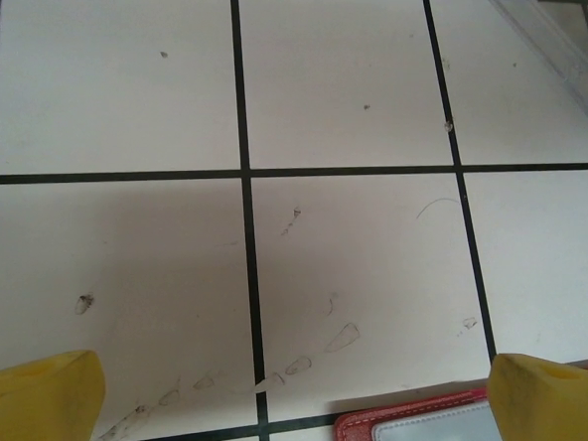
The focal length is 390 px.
<question>dist the spot at (232, 144) to the spot at (266, 246)?
Options: 2.5 cm | 4.6 cm</question>
<answer>4.6 cm</answer>
<question>How far away from the viewer does the spot at (542, 189) sit?
Options: 19.1 cm | 36.7 cm</question>
<answer>19.1 cm</answer>
<question>What is the depth value of the spot at (92, 263)?
Options: 14.6 cm | 4.9 cm | 8.5 cm | 25.3 cm</question>
<answer>14.6 cm</answer>
<question>Given 30 cm, is the spot at (561, 74) nearer the camera than that?
Options: Yes | No</question>
<answer>Yes</answer>
